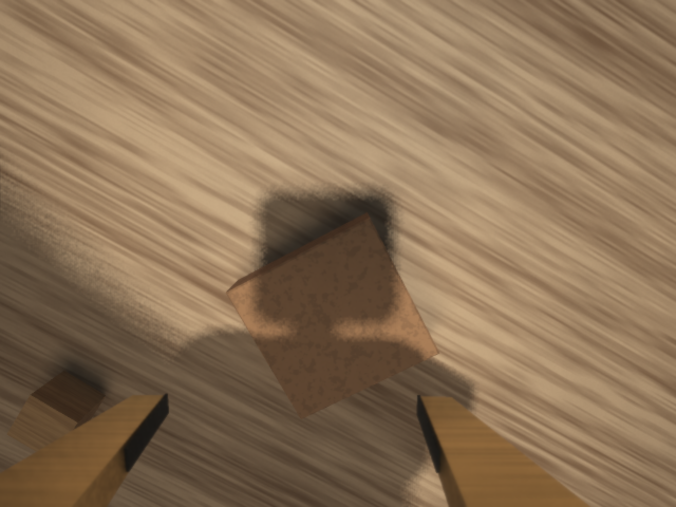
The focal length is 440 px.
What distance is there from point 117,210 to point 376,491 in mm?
188

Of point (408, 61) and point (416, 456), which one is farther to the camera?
point (416, 456)

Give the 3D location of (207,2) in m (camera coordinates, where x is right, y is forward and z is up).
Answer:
(-0.054, 0.181, 0.104)

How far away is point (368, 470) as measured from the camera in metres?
0.222

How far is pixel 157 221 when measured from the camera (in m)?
0.199

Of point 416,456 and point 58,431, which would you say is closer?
point 58,431

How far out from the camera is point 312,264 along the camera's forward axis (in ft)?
0.587

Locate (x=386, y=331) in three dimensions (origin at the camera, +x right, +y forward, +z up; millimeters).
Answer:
(20, 184, -33)

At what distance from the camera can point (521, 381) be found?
21.2 centimetres

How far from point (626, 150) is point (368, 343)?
0.141m

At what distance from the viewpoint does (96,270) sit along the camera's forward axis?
8.03 inches

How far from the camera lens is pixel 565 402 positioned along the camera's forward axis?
214 mm

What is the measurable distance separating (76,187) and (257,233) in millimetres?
84

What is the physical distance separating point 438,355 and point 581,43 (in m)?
0.149

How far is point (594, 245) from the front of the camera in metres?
0.198

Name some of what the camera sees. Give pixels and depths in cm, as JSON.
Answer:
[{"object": "box", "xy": [333, 317], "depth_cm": 18.3}]

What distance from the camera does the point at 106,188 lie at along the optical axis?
19.7 centimetres
